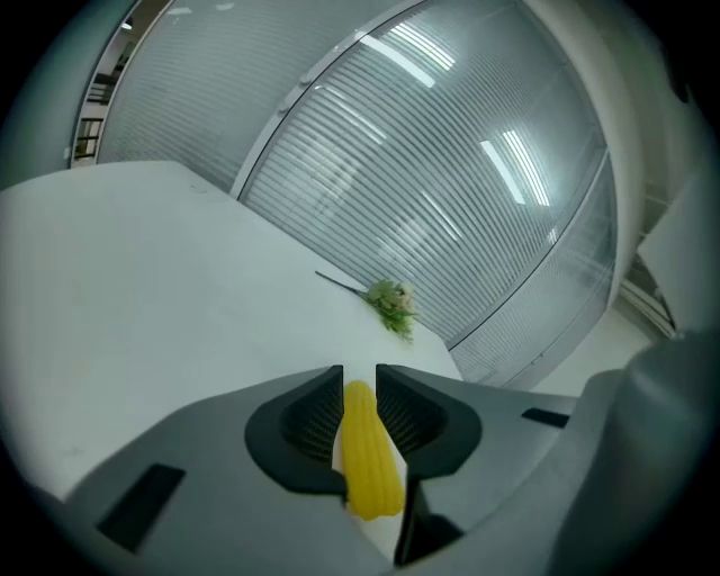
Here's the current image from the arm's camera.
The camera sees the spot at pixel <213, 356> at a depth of 135 millimetres.
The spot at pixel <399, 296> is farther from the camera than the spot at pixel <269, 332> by 255 millimetres.
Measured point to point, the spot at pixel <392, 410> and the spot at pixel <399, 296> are 384 millimetres apart.
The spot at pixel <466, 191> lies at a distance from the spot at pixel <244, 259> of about 615 millimetres.
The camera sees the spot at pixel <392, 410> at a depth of 90 millimetres.
